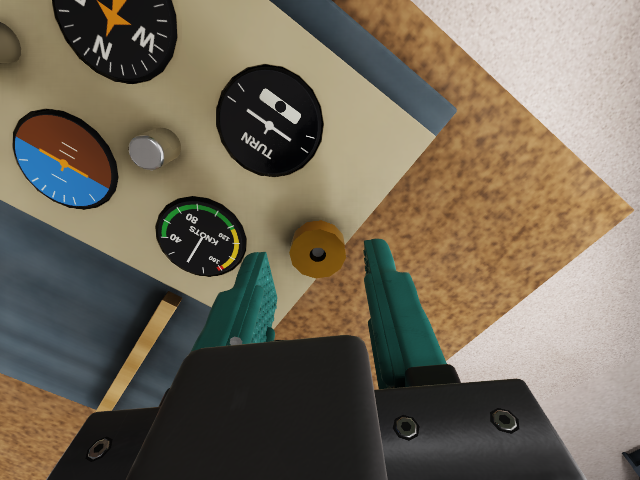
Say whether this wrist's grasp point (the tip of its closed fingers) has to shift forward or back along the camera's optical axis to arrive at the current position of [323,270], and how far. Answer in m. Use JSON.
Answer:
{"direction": "forward", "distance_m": 0.019}

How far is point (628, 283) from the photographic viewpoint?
123.2 cm

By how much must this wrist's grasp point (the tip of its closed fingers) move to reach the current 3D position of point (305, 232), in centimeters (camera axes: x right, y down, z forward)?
(-0.7, -1.8, 0.9)

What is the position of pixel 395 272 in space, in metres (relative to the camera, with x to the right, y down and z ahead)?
(0.028, 0.012, 0.122)

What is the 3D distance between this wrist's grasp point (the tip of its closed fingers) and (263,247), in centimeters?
4.6

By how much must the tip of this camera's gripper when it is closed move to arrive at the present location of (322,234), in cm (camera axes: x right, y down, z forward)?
(0.2, -1.7, 0.9)

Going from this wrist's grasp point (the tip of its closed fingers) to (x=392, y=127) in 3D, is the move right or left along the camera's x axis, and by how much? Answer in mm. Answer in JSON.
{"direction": "right", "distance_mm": 36}

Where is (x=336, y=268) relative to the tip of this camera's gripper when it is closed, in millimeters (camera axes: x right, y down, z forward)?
(10, 1, 18)

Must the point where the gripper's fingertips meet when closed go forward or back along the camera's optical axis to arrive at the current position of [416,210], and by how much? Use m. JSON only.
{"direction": "forward", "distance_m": 0.071}

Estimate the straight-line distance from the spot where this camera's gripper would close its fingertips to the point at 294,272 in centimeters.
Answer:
4.2

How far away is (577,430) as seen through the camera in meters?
1.65

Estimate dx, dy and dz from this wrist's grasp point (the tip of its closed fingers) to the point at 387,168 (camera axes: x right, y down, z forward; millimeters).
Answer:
(35, -51, 9)

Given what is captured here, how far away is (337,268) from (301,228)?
0.03 metres

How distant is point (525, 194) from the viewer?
0.22 m

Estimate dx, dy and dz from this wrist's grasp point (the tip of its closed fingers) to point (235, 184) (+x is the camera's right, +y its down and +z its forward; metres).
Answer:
(-0.044, -0.044, 0.014)

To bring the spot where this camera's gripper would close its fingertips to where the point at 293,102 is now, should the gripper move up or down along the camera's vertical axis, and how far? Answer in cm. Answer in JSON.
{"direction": "up", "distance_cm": 7.8}

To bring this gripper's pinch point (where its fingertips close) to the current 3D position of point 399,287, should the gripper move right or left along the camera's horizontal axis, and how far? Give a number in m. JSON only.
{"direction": "right", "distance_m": 0.028}

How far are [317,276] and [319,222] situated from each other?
30mm

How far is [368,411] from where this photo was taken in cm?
4.3

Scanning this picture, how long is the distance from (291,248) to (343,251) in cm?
2.7
